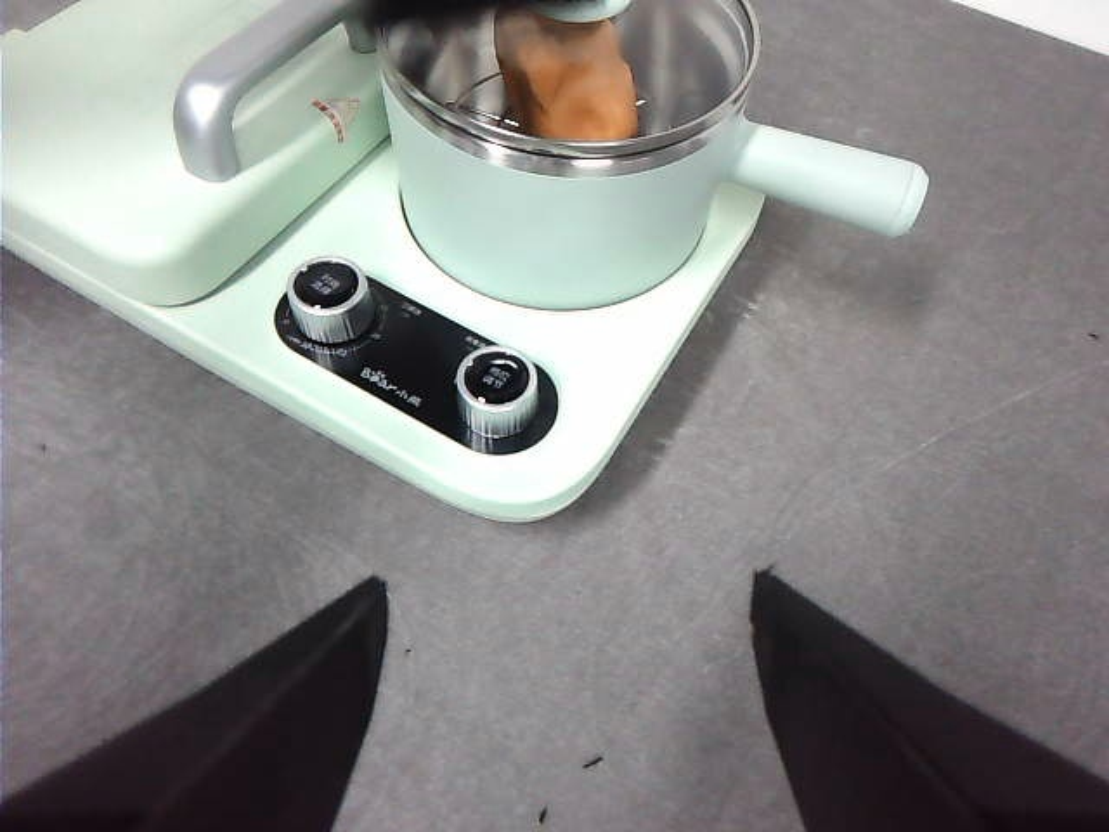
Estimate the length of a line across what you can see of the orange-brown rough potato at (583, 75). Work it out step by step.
Physical size ≈ 5.7 cm
Opposite edges: (503, 75), (631, 75)
Size in pixels = 631 - 503 = 128 px
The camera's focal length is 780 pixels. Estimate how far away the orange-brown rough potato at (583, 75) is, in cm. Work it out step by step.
Depth = focal length · physical size / size in pixels = 780 · 5.7 / 128 = 34.7 cm
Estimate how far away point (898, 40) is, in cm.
58.0
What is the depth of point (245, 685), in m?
0.087
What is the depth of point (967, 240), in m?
0.477
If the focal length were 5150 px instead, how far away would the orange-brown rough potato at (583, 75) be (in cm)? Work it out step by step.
Depth = focal length · physical size / size in pixels = 5150 · 5.7 / 128 = 229.3 cm
